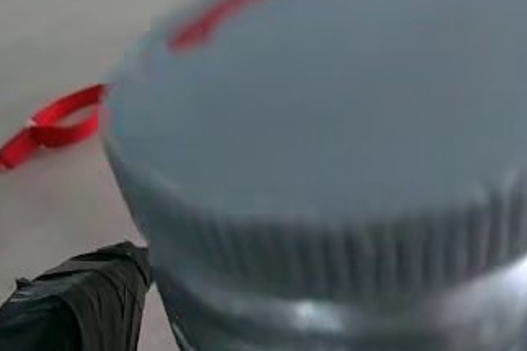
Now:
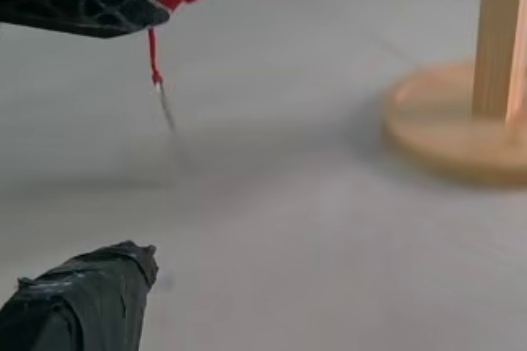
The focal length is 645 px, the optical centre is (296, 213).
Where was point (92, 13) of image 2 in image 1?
moved
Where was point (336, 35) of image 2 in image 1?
out of view
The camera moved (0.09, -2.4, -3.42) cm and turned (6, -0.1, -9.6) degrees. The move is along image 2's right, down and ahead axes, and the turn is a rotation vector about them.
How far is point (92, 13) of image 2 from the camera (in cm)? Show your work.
Same point in image 1: it moved, so can't triangulate
Depth: about 28.3 cm
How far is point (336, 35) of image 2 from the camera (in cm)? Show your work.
Same point in image 1: out of view, so can't triangulate
Depth: about 48.4 cm
